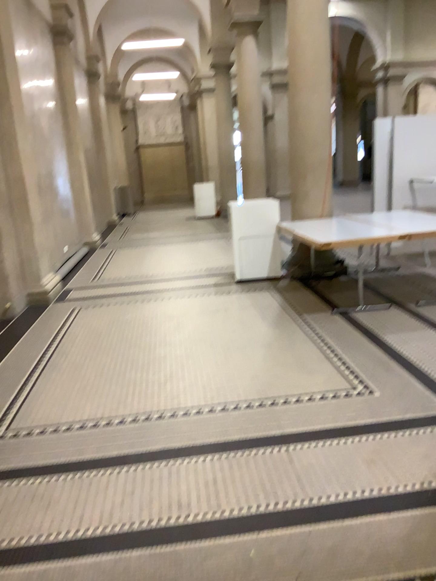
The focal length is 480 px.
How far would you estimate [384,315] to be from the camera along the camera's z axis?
4730 mm

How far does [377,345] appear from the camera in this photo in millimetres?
4020

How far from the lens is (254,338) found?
174 inches

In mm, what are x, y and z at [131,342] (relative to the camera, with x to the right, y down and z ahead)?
(-792, 544, 4492)

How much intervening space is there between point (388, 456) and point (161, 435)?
4.18 ft

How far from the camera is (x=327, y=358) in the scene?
12.6ft

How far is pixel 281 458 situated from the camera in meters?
2.56

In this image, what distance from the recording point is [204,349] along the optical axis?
4.20 m

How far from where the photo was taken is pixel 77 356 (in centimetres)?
425

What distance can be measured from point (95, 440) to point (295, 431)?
1178mm

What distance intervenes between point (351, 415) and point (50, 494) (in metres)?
1.74

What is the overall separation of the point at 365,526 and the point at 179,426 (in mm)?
1267

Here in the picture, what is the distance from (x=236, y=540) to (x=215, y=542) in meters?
0.09

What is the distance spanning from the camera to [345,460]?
251cm

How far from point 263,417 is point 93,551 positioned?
1.30 metres

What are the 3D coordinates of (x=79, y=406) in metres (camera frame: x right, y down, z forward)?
(-0.94, 0.84, 3.31)

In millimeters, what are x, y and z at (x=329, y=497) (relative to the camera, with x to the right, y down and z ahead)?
(517, 982, 2230)

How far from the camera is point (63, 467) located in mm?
2617
